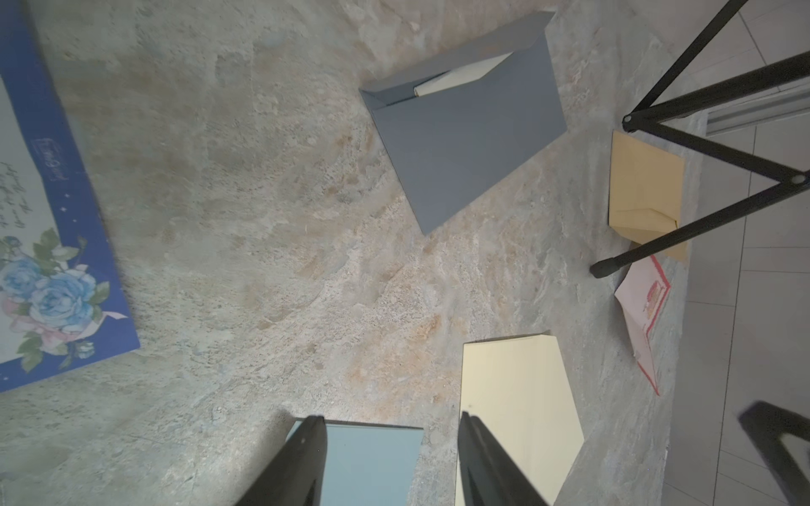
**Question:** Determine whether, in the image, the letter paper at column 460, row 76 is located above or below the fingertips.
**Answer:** Above

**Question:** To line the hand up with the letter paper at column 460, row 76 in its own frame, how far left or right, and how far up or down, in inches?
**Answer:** Right: 2 inches, up: 4 inches

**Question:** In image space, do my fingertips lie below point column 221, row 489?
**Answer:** No

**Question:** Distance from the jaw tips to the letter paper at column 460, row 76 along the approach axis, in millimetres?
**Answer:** About 206 millimetres

